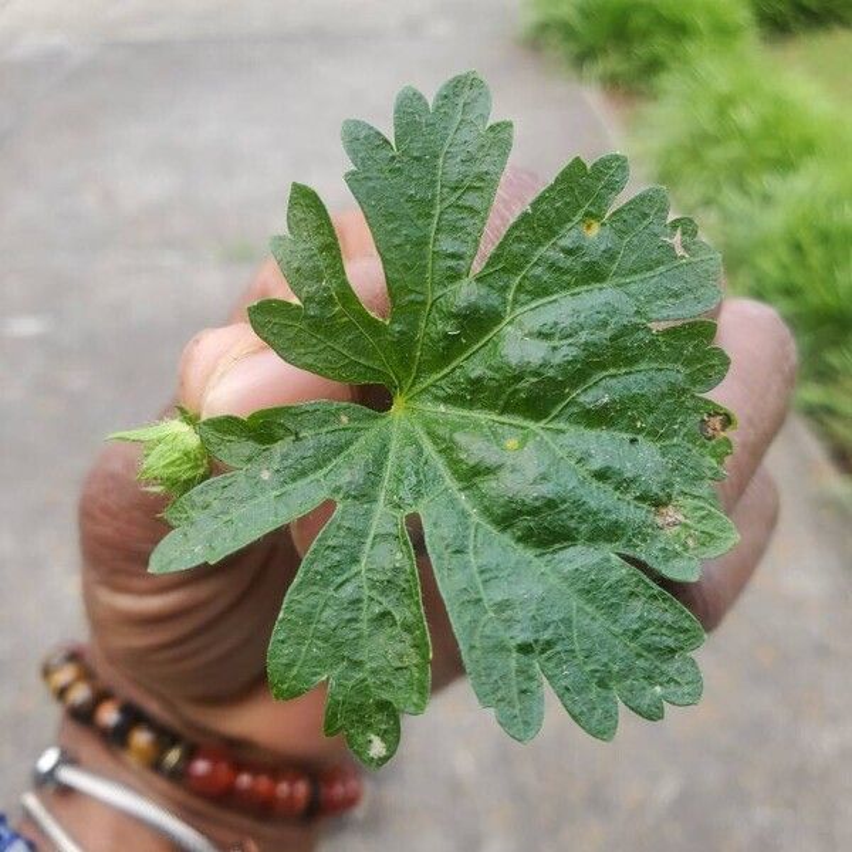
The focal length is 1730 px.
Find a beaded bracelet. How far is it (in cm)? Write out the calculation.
Pixel: (192, 756)
Edges: (41, 673), (348, 810)
Size in pixels = √((348 - 41)² + (810 - 673)²) = 336 px
Actual size ≈ 6.2 cm
Distance = focal length × actual size / size in pixels = 1730 × 6.2 / 336 = 31.9 cm
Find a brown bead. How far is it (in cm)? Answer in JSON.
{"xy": [209, 774], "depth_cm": 31.7}
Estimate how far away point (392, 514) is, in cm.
21.7
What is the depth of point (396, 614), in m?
0.216
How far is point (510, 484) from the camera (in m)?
0.216
